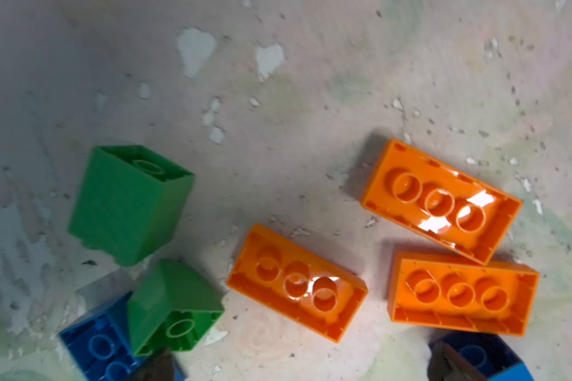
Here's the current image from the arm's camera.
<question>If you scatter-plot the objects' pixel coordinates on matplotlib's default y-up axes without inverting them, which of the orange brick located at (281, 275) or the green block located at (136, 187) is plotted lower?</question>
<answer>the green block</answer>
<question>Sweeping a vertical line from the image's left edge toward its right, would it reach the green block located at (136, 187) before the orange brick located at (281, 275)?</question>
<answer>yes</answer>
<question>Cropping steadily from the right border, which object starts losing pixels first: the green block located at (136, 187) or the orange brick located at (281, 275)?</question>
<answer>the orange brick</answer>
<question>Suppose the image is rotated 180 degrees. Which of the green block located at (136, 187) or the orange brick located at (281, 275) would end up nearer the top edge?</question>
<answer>the orange brick</answer>
